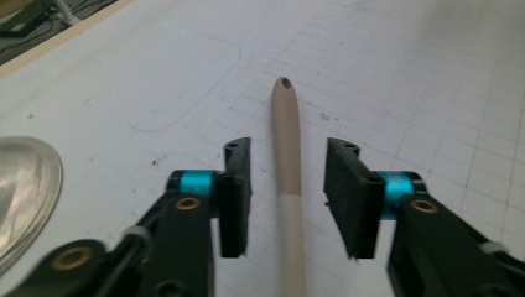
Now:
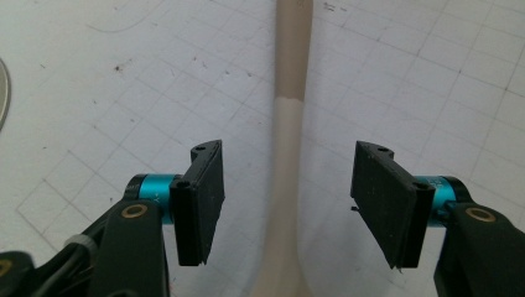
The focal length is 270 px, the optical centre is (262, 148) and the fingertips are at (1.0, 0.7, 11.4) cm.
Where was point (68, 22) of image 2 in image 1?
[115, 123]
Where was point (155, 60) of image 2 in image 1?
[186, 156]
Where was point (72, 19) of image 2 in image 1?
[118, 120]
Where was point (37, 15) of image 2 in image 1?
[90, 116]
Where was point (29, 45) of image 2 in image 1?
[81, 140]
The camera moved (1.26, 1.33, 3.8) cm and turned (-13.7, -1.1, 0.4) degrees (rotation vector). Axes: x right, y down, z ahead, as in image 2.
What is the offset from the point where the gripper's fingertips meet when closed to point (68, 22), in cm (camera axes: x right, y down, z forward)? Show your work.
Same point in image 1: (115, 123)
Lens distortion: small
Without the rotation = (115, 123) rotated by (13.7, 1.1, -0.4) degrees = (114, 57)
Shift in x = 114 − 68 = 46 px
Pixels from centre = 114 − 262 = -148 px
Depth = (focal length × move right − pixels from centre × move ahead) / shift = (270 × 1.26 − (-148) × 3.8) / 46 = (340.2 − (-562.4)) / 46 = 902.6 / 46 = 19.6 cm
Right of the camera ≈ -14.3 cm
Down from the camera ≈ -9.2 cm
From the fingertips = (right, down, depth) − fingertips = (-14.3, -9.2, 19.6) − (1.0, 0.7, 11.4) = (-15.3, -9.9, 8.2) cm
Between the fingers? no
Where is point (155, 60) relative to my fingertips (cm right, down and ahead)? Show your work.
Same point in image 1: (186, 156)
Lens distortion: small
Without the rotation = (186, 156) rotated by (13.7, 1.1, -0.4) degrees = (190, 91)
Shift in x = 190 − 155 = 35 px
Pixels from centre = 190 − 262 = -72 px
Depth = (focal length × move right − pixels from centre × move ahead) / shift = (270 × 1.26 − (-72) × 3.8) / 35 = (340.2 − (-273.6)) / 35 = 613.8 / 35 = 17.5 cm
Right of the camera = (x − centre x) × depth / focal length = (155 − 262) × 17.5 / 270 = -6.9 cm
Down from the camera = (y − centre y) × depth / focal length = (60 − 148) × 17.5 / 270 = -5.7 cm
From the fingertips = (right, down, depth) − fingertips = (-6.9, -5.7, 17.5) − (1.0, 0.7, 11.4) = (-7.9, -6.4, 6.1) cm
Between the fingers? no
